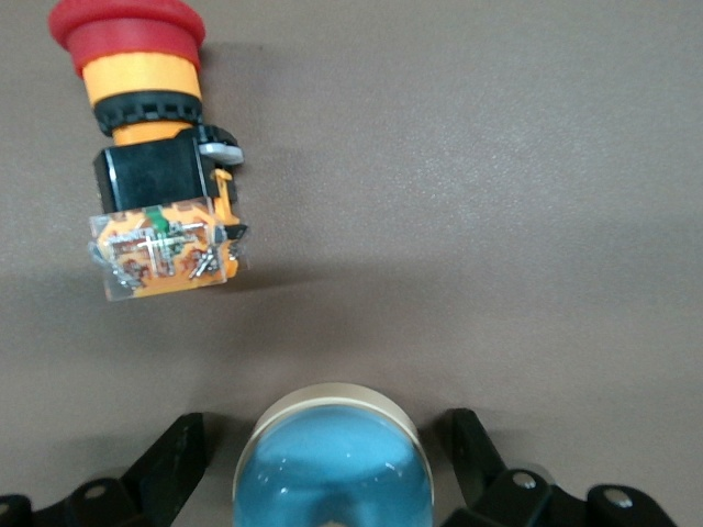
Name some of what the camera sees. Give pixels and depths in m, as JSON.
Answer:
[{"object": "orange-and-red push button", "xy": [153, 165], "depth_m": 0.109}]

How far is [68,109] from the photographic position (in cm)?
13.6

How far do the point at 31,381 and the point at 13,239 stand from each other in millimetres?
47

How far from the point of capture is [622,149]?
13.7 cm

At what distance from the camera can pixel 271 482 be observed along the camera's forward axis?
11.2 cm

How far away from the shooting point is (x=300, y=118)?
13.7 centimetres

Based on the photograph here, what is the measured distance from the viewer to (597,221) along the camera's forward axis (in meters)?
0.138

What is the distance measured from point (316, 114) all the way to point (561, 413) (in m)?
0.128

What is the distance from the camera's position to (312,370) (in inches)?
5.55

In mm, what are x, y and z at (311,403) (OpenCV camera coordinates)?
(-13, 43, 131)

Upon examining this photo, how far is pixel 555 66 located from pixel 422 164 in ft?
0.174

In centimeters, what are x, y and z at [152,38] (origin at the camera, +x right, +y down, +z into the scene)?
(-5.1, -5.7, 10.6)

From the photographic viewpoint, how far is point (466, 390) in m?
0.141

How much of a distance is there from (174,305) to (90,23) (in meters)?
0.081

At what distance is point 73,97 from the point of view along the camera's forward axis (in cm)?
13.6
